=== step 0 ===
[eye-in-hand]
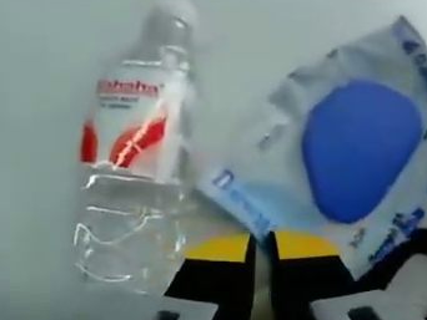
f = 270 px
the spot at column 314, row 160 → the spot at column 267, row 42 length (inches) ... 3.8
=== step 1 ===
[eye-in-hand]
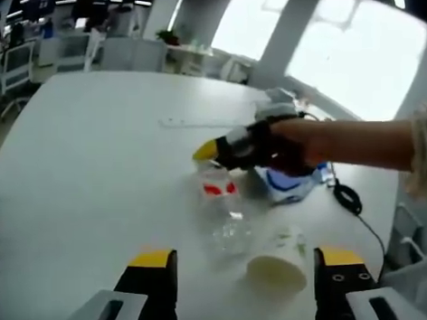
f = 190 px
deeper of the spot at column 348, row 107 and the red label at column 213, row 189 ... spot at column 348, row 107
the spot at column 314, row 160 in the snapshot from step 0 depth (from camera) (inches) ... 5.9
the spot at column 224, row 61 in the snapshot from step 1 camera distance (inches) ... 114.5
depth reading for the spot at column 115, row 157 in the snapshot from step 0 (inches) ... 4.2
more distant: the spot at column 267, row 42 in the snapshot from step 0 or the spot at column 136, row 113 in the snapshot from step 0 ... spot at column 267, row 42 in the snapshot from step 0
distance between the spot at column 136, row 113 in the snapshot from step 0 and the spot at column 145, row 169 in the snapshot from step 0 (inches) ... 1.0
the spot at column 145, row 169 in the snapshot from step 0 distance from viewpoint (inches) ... 4.2
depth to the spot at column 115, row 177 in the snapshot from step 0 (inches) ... 4.2
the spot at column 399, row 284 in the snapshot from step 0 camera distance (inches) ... 5.4
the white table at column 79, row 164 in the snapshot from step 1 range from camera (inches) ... 11.2
